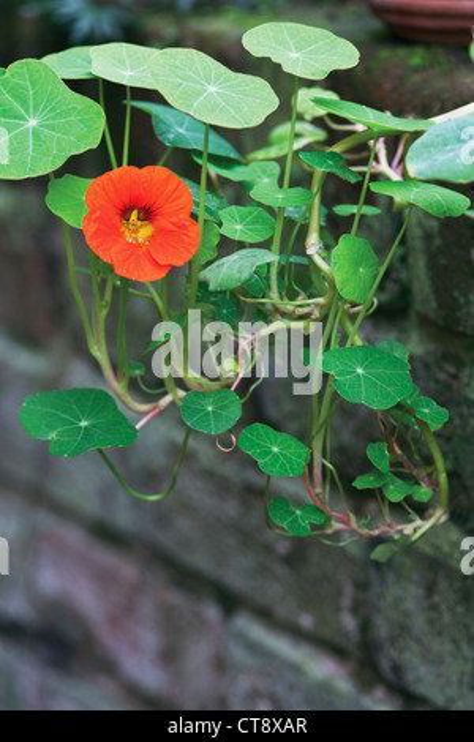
estimated width of the orange nasturtium flower at 141,221 = 2 in.
the leaf with radiating veins at 76,420 real-world length = 2 in.
longest extent of the green stem at 285,187 = 4 in.
